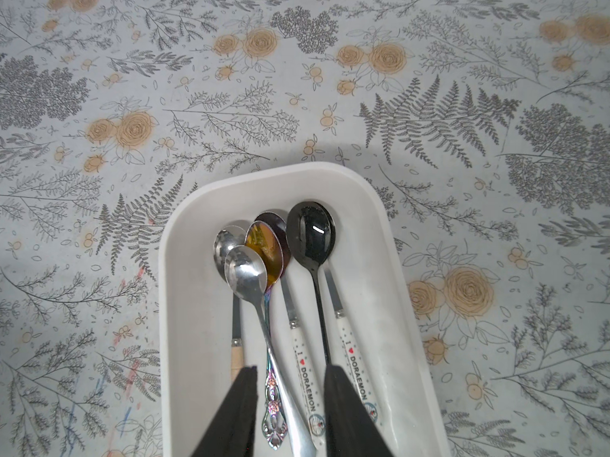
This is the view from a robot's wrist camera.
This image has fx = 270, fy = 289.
What's the camera depth reading for point (526, 62), in inches? Answer in JSON.
Answer: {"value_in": 11.5}
What's the z-distance of point (168, 91) from the camera, in inches? Answer in JSON.
Answer: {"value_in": 11.9}
Estimate the distance between the camera and point (303, 310). (Unit: inches) Answer in JSON.
Answer: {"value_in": 9.3}
Give me the difference in range between point (578, 78) and point (365, 340), the first being farther. (Unit: inches) Answer in JSON.
Answer: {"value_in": 2.3}
For the log: distance between point (314, 35) and point (578, 78), in inches? Answer in JSON.
Answer: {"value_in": 10.7}
How far away does point (599, 75) sit from the point where this was shot, in inches? Answer in JSON.
Answer: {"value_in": 11.2}
What's the distance to point (314, 35) from the camera position, in inches? Answer in JSON.
Answer: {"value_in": 12.3}
